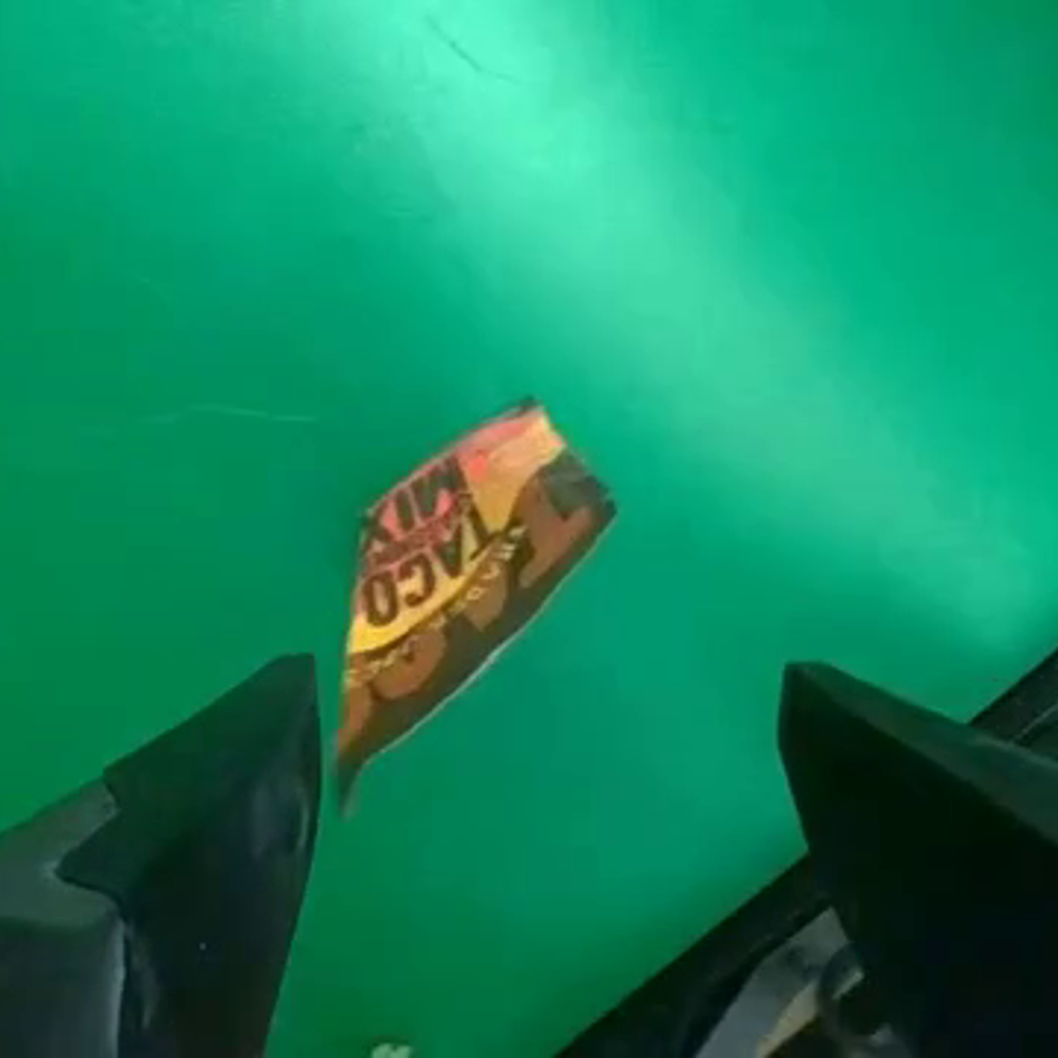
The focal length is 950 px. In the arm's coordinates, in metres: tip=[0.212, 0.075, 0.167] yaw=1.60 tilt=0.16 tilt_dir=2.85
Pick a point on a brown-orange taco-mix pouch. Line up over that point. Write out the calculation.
Brown-orange taco-mix pouch: pixel (462, 574)
Where the gripper would land: (507, 559)
Error right in the picture ≈ -0.007 m
Error up in the picture ≈ -0.006 m
Picture right, in the arm's axes = (cos(yaw), sin(yaw)) = (cos(1.60), sin(1.60)) = (-0.029, 1.000)
Picture up, in the arm's axes = (-sin(yaw), cos(yaw)) = (-1.000, -0.029)
Move = error right × picture right + error up × picture up = -0.007 × (-0.029, 1.000) + (-0.006) × (-1.000, -0.029) = (0.006, -0.007) m
New position = tip + move = (0.212, 0.075) + (0.006, -0.007) = (0.218, 0.068) m
Length of the move = √(0.006² + (-0.007)²) = 0.009 m
Already lined up (within 0.02 m)? 0.009 < 0.02, so yes
